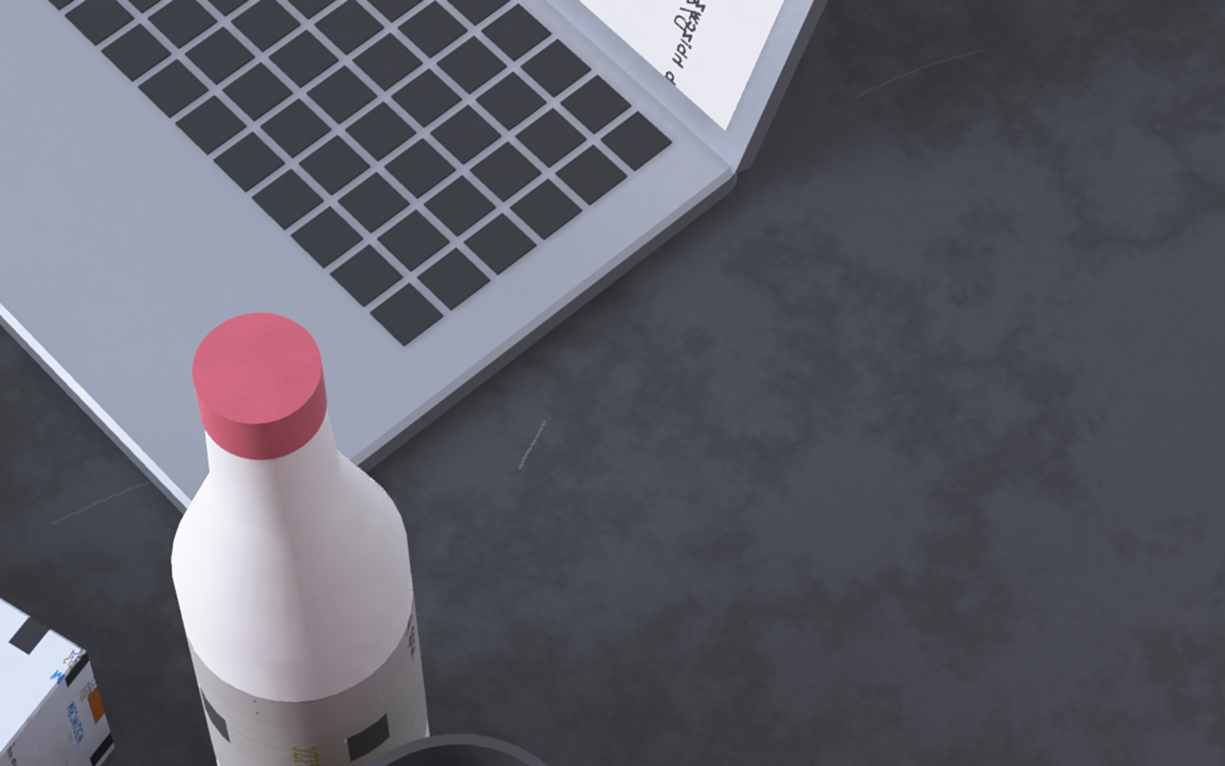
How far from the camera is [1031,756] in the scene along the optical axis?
3.367 feet

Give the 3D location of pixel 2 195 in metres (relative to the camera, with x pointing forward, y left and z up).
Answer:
(1.112, 0.190, 0.058)

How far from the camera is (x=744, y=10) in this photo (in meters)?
1.09

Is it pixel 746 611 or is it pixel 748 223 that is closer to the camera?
pixel 746 611

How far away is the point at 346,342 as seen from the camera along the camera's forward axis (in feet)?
3.56

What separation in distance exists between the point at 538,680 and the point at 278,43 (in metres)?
0.24

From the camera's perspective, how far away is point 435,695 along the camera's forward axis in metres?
1.04

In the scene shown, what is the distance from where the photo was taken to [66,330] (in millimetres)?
1086

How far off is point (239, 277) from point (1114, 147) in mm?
280

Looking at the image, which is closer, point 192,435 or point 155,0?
point 192,435

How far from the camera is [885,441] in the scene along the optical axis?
107.9 centimetres

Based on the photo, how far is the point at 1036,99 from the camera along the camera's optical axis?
3.751 ft

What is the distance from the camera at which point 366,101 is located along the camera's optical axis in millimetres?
1128

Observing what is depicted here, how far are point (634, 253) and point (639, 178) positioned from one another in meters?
0.03

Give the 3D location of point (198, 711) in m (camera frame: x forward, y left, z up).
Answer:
(1.034, 0.120, -0.095)

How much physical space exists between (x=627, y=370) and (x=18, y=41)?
22.7 centimetres

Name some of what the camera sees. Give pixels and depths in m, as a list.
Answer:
- bottle (292, 567): 0.869 m
